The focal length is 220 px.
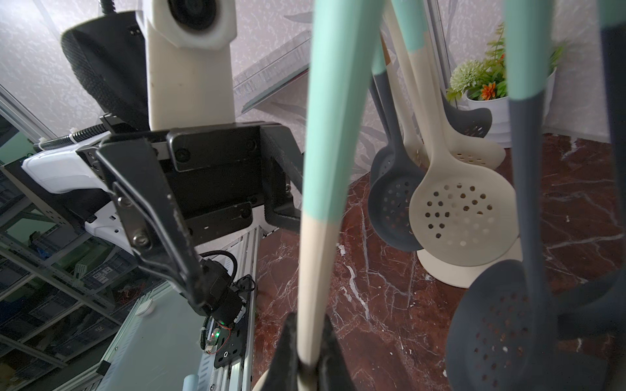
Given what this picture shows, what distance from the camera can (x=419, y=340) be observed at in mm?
301

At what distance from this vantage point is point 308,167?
0.149ft

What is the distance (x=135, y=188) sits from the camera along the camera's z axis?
9.1cm

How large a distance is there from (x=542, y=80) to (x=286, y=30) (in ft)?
2.097

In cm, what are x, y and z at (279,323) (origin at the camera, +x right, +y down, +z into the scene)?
(-5.3, 23.7, 44.2)

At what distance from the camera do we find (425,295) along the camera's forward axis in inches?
13.37

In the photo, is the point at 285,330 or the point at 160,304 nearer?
the point at 285,330

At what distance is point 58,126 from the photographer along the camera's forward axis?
592 millimetres

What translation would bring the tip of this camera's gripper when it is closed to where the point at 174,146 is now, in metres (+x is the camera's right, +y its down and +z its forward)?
(-0.072, -0.076, 0.024)

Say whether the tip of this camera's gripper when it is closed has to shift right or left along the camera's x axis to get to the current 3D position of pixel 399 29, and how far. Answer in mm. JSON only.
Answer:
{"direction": "right", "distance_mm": 83}

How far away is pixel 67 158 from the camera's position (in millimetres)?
239

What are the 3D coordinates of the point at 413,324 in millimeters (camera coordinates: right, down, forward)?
(157, 173, 318)

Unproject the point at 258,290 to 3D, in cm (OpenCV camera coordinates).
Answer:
(-11.7, 21.7, 54.9)

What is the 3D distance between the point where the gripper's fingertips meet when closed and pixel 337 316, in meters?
0.332

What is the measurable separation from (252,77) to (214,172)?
548 millimetres

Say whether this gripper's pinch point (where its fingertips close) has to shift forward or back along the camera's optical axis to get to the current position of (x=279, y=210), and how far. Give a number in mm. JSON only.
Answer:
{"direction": "forward", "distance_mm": 59}

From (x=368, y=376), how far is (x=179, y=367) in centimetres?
43.5

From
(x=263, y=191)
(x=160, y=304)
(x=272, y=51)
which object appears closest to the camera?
(x=263, y=191)

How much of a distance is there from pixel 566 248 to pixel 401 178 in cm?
23.1

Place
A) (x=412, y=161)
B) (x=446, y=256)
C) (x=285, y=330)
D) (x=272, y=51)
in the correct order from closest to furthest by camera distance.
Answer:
(x=285, y=330), (x=446, y=256), (x=412, y=161), (x=272, y=51)

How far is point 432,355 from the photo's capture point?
0.925 feet

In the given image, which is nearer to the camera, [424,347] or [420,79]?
[420,79]

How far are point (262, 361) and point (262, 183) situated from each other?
1.240 feet

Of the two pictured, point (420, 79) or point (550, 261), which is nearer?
point (420, 79)

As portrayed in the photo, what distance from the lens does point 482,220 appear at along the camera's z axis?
24.1 cm

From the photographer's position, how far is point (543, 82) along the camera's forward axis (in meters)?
0.067

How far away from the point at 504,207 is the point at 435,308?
0.167m
